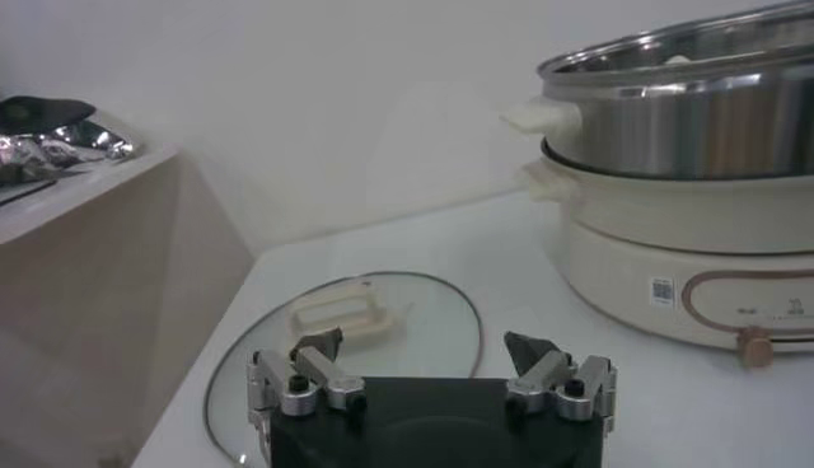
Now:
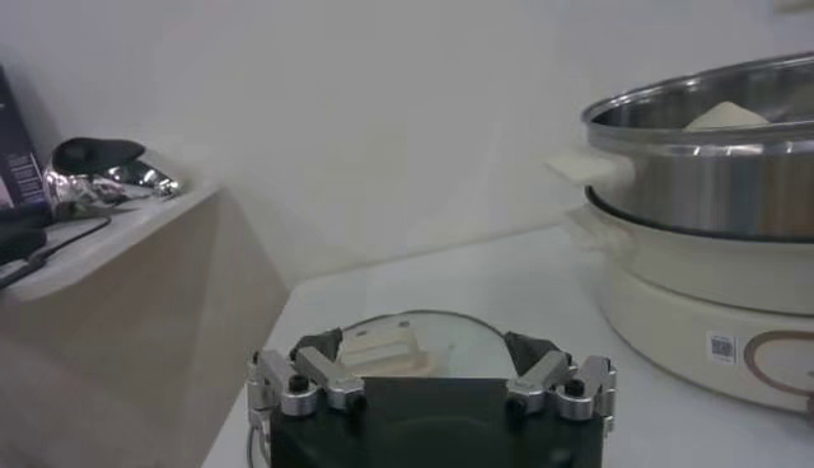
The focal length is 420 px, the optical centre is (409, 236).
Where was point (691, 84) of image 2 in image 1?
[644, 42]
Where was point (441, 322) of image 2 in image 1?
[403, 282]
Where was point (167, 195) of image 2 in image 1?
[121, 157]
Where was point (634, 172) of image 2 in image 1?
[581, 116]
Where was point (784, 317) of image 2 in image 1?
[717, 257]
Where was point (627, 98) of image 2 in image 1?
[584, 55]
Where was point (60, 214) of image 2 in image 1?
[6, 177]
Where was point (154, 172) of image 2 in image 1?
[107, 134]
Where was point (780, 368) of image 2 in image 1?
[713, 307]
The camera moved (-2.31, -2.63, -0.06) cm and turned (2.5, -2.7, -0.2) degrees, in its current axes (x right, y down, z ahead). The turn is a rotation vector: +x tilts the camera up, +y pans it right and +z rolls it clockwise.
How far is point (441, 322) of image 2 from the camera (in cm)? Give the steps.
In image 1: (403, 282)
Lens distortion: small
Corrected for the turn = (403, 282) rotated by (-2.5, 2.7, 0.2) degrees = (423, 301)
Disparity in y = 301 − 322 = -21 px
Pixels from centre = 301 − 236 = 65 px
Depth = (focal length × move down − pixels from centre × move ahead) / disparity = (420 × (-2.63) − 65 × (-0.06)) / (-21) = (-1104.6 − (-3.9)) / (-21) = -1100.7 / (-21) = 52.4 cm
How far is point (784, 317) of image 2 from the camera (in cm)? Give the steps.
In image 1: (717, 257)
Lens distortion: small
Corrected for the turn = (717, 257) rotated by (-2.5, 2.7, 0.2) degrees = (750, 278)
Disparity in y = 278 − 317 = -39 px
Pixels from centre = 278 − 236 = 42 px
Depth = (focal length × move down − pixels from centre × move ahead) / disparity = (420 × (-2.63) − 42 × (-0.06)) / (-39) = (-1104.6 − (-2.52)) / (-39) = -1102.08 / (-39) = 28.3 cm
